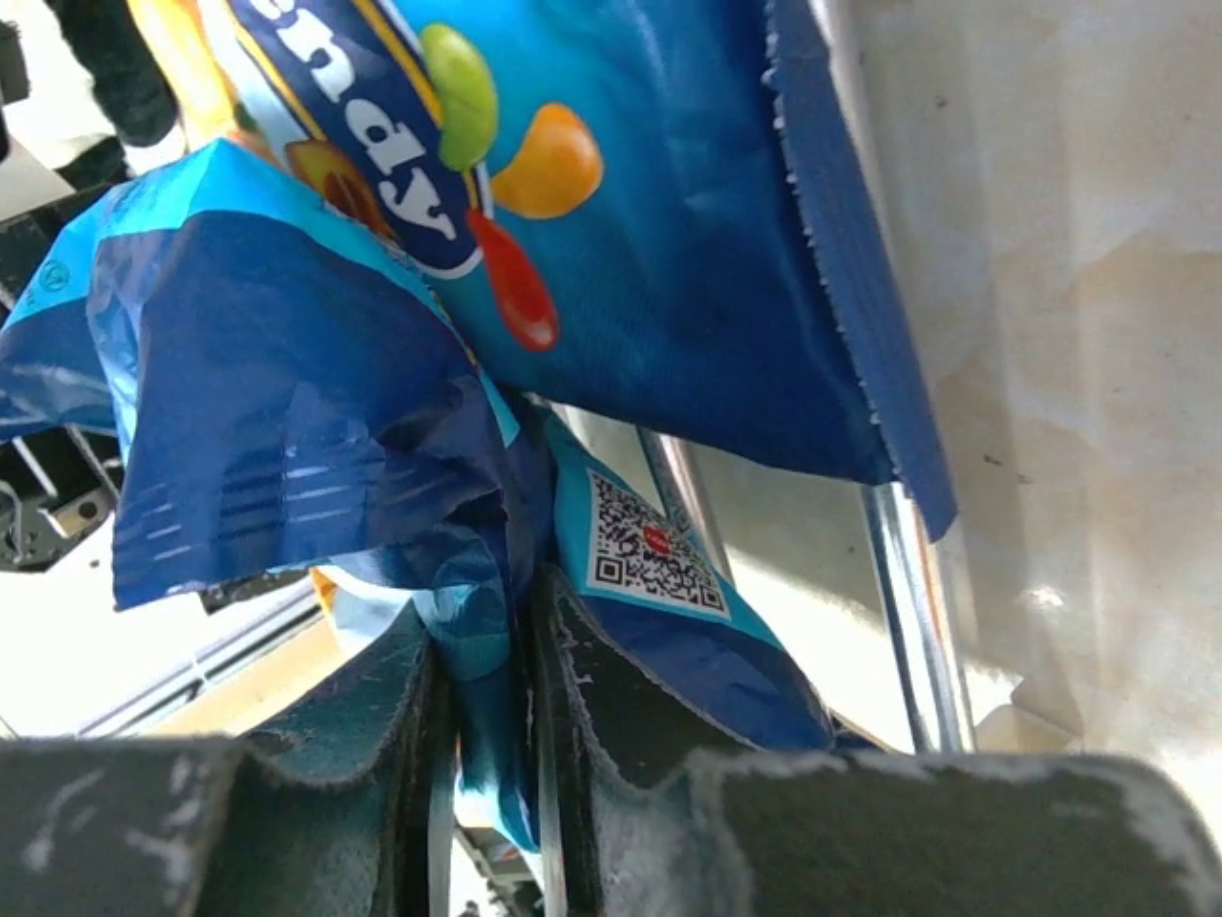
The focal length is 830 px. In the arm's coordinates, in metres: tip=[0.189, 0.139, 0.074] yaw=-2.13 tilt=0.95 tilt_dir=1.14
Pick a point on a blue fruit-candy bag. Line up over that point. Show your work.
Blue fruit-candy bag: at (312, 421)
Where the gripper would land: (670, 469)
Offset right in the image ≈ -0.010 m
Offset up in the image ≈ 0.052 m
Image right, in the arm's axes = (cos(yaw), sin(yaw)) = (cos(-2.13), sin(-2.13)) = (-0.531, -0.848)
Image up, in the arm's axes = (-sin(yaw), cos(yaw)) = (0.848, -0.531)
Move = offset right * image right + offset up * image up = -0.010 * (-0.531, -0.848) + 0.052 * (0.848, -0.531) = (0.049, -0.019) m
Target = tip + move = (0.189, 0.139) + (0.049, -0.019) = (0.238, 0.120) m
Distance to move = sqrt(0.049^2 + (-0.019)^2) = 0.053 m
Lined up before the move (within 0.02 m)? 0.053 >= 0.02, so no
